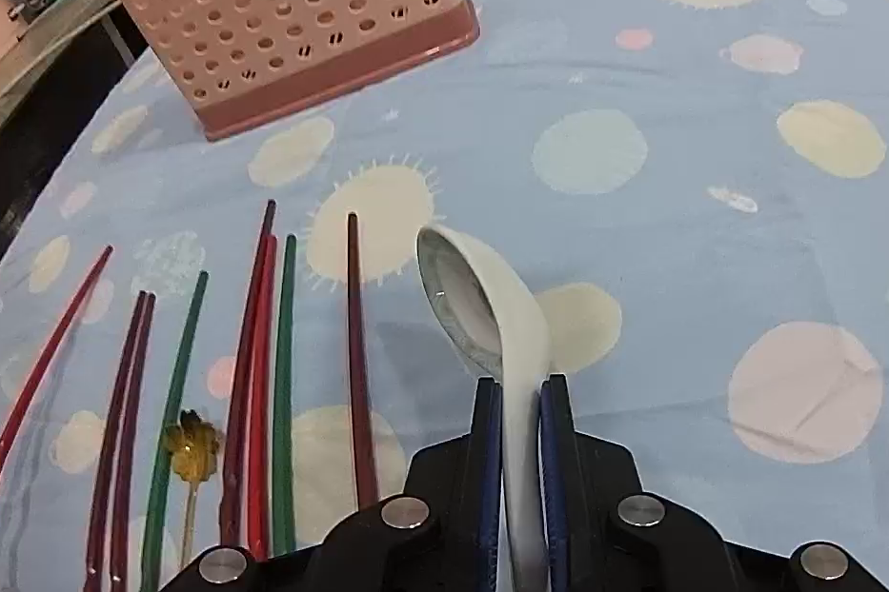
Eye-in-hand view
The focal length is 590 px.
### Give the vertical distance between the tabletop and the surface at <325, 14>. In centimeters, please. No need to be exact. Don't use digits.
Five centimetres

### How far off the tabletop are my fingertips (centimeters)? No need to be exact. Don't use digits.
Four centimetres

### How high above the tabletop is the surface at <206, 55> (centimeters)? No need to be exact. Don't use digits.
Five centimetres

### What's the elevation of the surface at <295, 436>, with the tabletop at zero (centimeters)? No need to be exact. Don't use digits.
Zero centimetres

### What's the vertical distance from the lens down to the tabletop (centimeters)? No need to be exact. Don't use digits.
Seventeen centimetres

